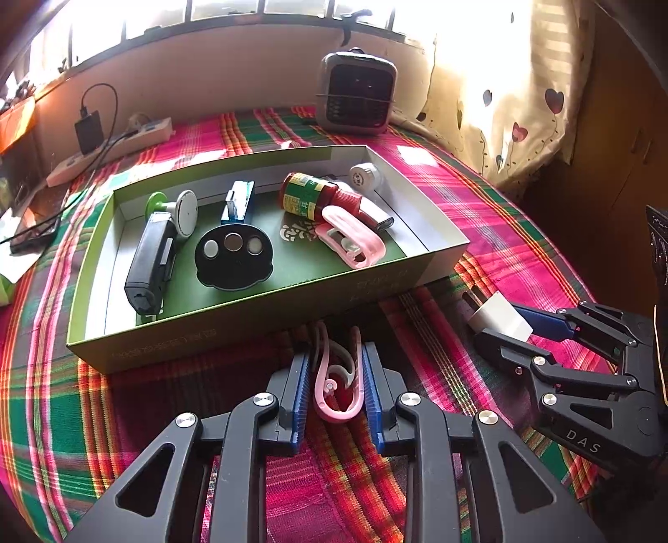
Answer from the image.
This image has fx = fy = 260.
When point (423, 172) and point (494, 95) are compared by camera distance, the farther is point (494, 95).
The picture puts point (307, 220) at a depth of 196 mm.
The camera sees point (499, 453) at a depth of 48 mm.
Out of point (290, 116) and point (143, 202), the one further from the camera is point (290, 116).
The camera is separated from point (362, 174) by 214 mm.
The estimated distance from point (290, 116) to point (362, 174) is 297 mm.
